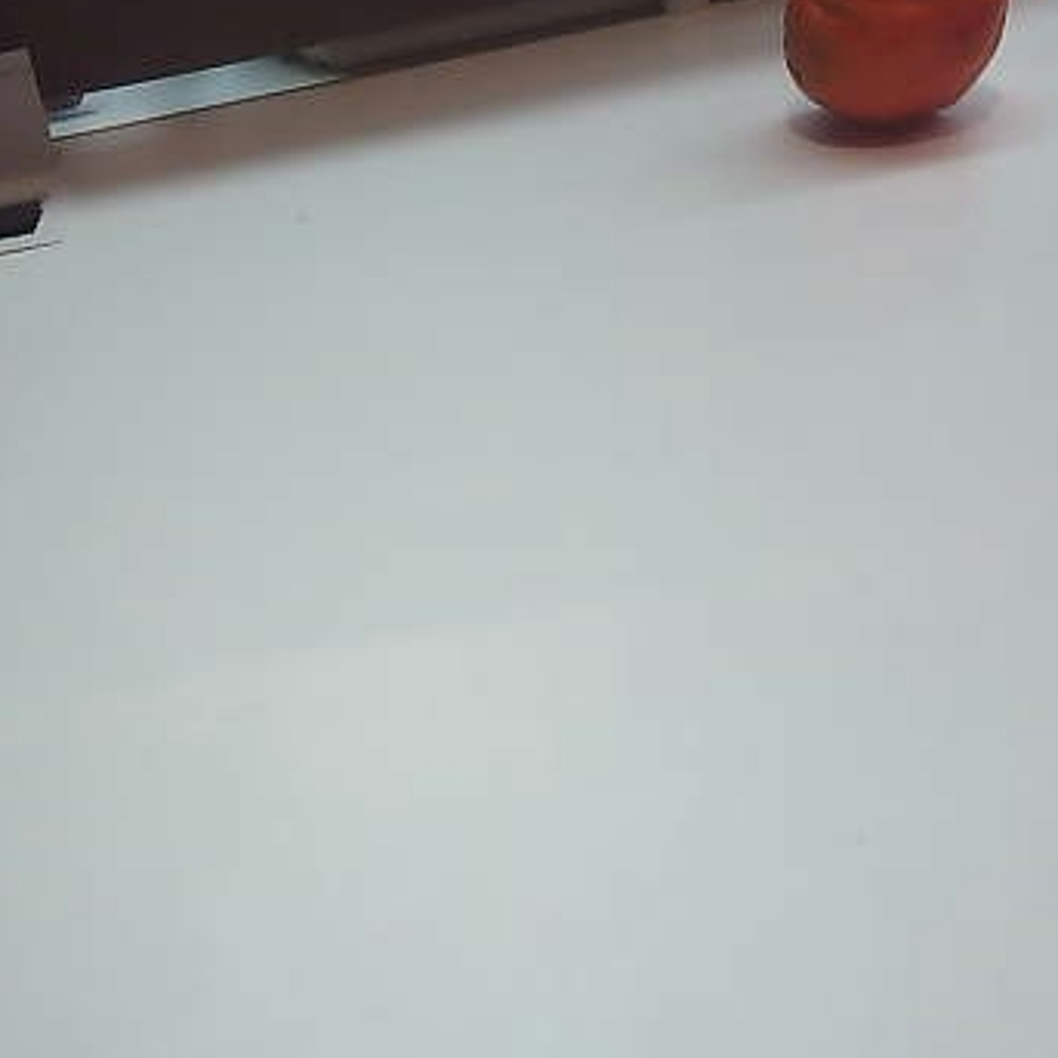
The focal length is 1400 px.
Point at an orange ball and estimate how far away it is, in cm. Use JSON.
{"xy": [889, 35], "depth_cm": 49.8}
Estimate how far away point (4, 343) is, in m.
0.529
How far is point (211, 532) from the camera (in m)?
0.394
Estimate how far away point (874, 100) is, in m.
0.518
